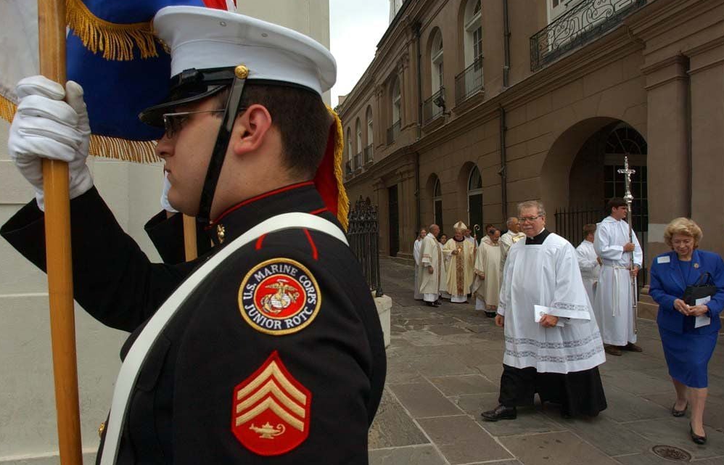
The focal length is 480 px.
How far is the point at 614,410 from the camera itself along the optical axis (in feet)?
14.7

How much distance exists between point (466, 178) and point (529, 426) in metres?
12.8

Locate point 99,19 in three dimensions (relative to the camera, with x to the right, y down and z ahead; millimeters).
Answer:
(-748, -606, 1366)

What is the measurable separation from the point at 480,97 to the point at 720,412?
11072 mm

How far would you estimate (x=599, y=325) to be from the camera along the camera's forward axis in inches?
265

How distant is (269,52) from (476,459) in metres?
3.31

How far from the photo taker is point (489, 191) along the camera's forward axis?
13754 mm

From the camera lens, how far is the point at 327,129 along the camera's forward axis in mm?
1219

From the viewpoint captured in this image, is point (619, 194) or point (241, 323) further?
point (619, 194)

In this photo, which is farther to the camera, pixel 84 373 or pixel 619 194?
pixel 619 194

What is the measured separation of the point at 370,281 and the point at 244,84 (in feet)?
20.6

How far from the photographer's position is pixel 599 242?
689 centimetres

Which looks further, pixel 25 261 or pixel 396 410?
pixel 396 410

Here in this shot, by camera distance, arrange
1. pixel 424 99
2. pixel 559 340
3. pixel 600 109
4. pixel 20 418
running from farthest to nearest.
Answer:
pixel 424 99, pixel 600 109, pixel 559 340, pixel 20 418

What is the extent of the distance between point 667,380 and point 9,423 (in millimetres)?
5878

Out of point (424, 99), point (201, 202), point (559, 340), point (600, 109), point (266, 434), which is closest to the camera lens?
point (266, 434)

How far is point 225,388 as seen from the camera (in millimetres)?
796

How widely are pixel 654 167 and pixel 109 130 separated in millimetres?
8598

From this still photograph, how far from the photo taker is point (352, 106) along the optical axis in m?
32.4

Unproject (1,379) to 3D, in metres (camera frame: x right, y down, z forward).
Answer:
(-1.91, 0.78, 2.55)

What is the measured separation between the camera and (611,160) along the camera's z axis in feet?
38.1

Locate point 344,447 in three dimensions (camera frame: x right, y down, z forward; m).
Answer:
(-0.03, 0.36, 0.80)

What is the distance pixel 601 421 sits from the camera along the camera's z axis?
4.21 m
